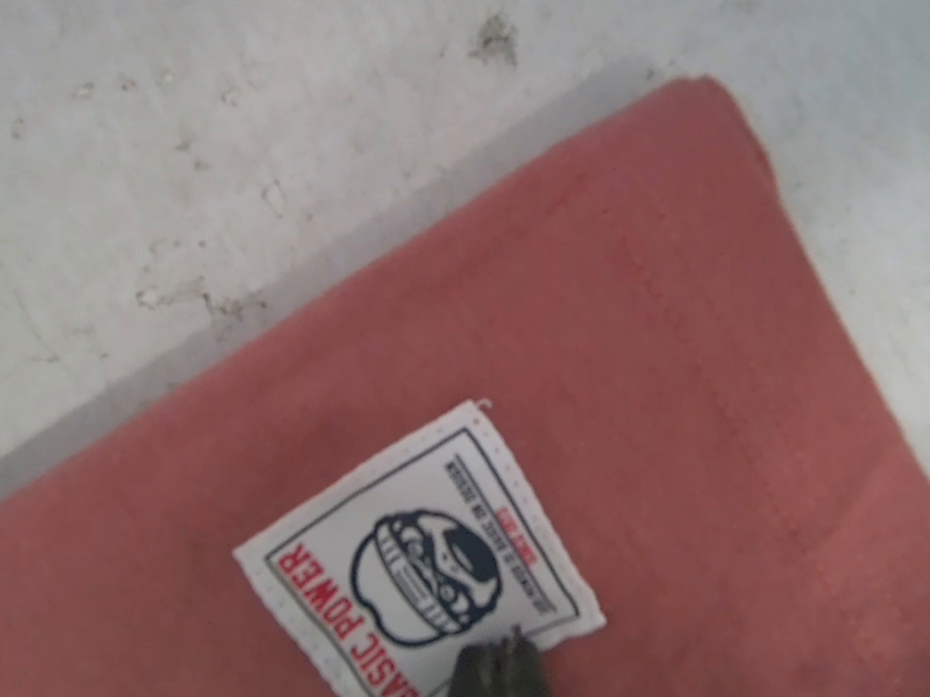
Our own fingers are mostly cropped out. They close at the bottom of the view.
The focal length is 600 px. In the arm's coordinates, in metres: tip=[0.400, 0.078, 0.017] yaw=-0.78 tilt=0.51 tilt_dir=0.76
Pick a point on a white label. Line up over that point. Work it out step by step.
White label: pixel (419, 571)
Going straight down, the gripper lands at: (495, 669)
Error right in the image: about -0.011 m
Error up in the image: about 0.018 m
Image right, in the arm's axes = (cos(yaw), sin(yaw)) = (cos(-0.78), sin(-0.78)) = (0.711, -0.703)
Image up, in the arm's axes = (-sin(yaw), cos(yaw)) = (0.703, 0.711)
Move = error right * image right + error up * image up = -0.011 * (0.711, -0.703) + 0.018 * (0.703, 0.711) = (0.005, 0.021) m
New position = tip + move = (0.400, 0.078) + (0.005, 0.021) = (0.405, 0.099) m
Distance to move = sqrt(0.005^2 + 0.021^2) = 0.022 m
Lined up before the move (within 0.02 m)? 0.022 >= 0.02, so no
